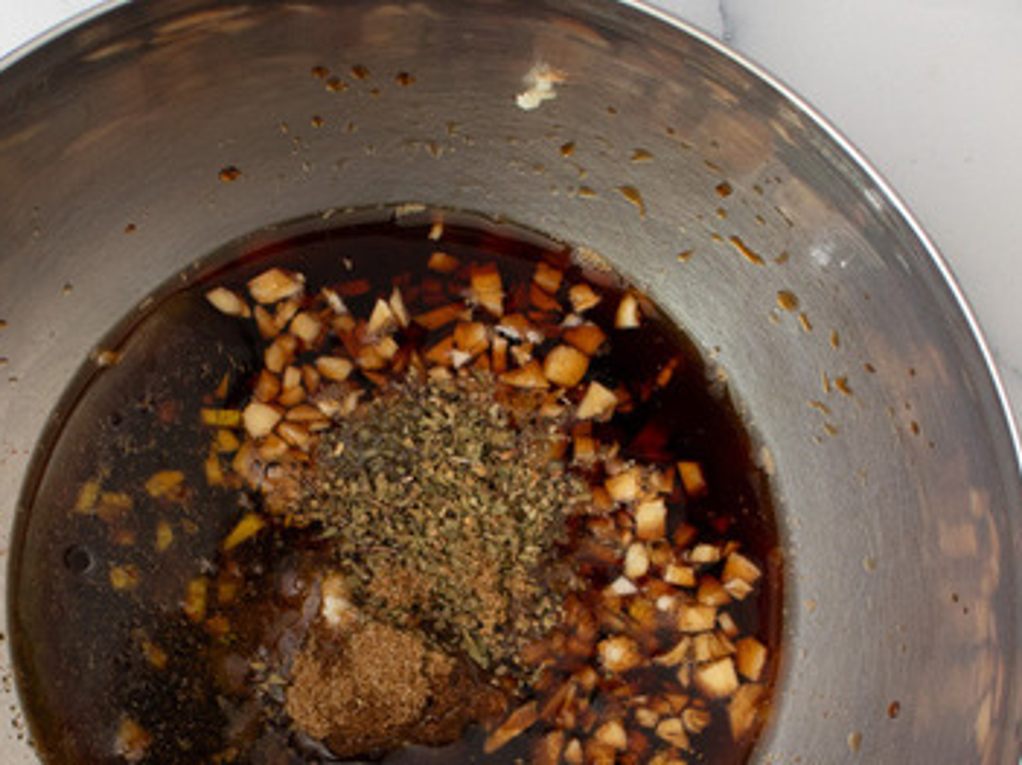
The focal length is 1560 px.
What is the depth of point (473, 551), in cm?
26.3
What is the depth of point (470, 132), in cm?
26.7
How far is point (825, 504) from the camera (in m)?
0.27
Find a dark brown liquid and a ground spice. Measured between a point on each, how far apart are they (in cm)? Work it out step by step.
Dark brown liquid: at (205, 693), depth ≈ 27.5 cm
Ground spice: at (449, 516), depth ≈ 26.4 cm
Gap across the image ≈ 5.3 cm
Depth gap = 27.5 − 26.4 = 1.1 cm
Total distance = √(gap across the image² + depth gap²) = √(5.3² + 1.1²) = 5.4 cm
